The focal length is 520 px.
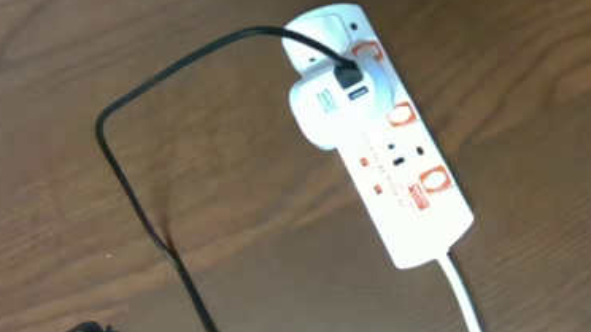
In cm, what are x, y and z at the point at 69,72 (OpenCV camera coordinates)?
(-19.1, -8.0, 46.2)

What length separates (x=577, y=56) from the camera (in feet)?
1.222

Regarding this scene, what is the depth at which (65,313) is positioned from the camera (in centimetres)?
42.4

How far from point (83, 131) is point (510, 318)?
368 millimetres

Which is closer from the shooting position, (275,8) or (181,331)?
(181,331)

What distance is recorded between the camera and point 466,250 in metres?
0.367

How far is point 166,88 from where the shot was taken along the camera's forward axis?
1.443 feet

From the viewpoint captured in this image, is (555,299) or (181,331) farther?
(181,331)

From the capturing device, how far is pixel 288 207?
0.401 meters

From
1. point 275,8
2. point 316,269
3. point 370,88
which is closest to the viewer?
point 370,88

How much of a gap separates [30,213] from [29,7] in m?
0.185

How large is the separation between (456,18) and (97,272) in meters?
0.348

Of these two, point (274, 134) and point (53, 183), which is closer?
point (274, 134)

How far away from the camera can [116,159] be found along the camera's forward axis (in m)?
0.438

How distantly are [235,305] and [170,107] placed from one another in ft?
0.553

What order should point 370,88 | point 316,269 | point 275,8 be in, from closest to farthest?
point 370,88
point 316,269
point 275,8

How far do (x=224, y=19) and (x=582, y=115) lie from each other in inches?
11.64

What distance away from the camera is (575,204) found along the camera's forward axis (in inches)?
14.00

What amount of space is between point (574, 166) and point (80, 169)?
1.278 ft

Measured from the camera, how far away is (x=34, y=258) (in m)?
0.438

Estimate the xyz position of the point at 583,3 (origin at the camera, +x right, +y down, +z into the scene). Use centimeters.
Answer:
(22.6, -12.7, 37.8)

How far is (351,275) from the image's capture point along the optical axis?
382 mm

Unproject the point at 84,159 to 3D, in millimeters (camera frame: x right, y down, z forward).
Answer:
(-171, -5, 444)
